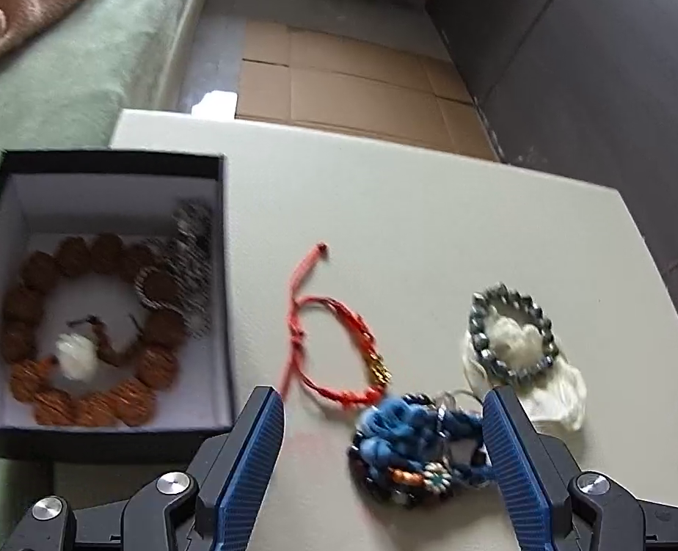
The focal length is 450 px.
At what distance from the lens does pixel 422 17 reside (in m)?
1.500

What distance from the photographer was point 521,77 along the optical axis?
40.37 inches

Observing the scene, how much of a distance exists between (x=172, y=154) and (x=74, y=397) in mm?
106

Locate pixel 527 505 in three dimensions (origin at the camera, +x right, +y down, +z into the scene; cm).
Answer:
(3.7, 4.7, 7.7)

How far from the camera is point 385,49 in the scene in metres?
1.268

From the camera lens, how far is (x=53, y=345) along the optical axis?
16.4cm

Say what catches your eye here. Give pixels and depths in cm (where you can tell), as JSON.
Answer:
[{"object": "grey bead bracelet", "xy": [513, 334]}, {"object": "box", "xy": [83, 433], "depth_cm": 11.1}, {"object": "red cord", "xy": [337, 345]}, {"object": "pale wrapper", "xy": [553, 400], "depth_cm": 23.1}, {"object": "brown bead bracelet", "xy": [83, 334]}]

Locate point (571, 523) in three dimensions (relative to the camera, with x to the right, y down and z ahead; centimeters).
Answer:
(4.2, 4.6, 6.6)

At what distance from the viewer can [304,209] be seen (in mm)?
257

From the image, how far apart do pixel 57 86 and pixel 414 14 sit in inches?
62.58

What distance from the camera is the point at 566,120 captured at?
876 mm

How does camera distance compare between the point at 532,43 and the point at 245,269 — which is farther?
the point at 532,43

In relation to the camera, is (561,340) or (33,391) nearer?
(33,391)

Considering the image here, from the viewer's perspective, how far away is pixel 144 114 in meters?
0.258

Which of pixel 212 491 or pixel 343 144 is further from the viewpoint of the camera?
pixel 343 144

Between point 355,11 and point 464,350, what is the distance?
1469 mm

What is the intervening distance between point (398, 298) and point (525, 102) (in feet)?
3.280

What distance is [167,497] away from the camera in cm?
7.4
